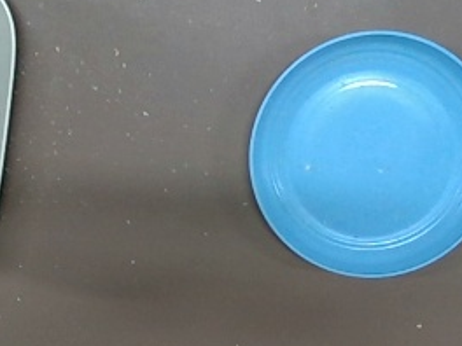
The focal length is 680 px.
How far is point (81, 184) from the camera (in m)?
0.575
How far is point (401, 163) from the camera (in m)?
0.554
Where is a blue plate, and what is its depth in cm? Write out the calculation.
Position in the image: (373, 158)
Opposite edges: (289, 69), (461, 240)
Size in pixels = √((461 − 289)² + (240 − 69)²) = 243 px
Actual size ≈ 19.8 cm
Depth = focal length × actual size / size in pixels = 680 × 19.8 / 243 = 55.4 cm
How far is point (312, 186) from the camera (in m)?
0.560
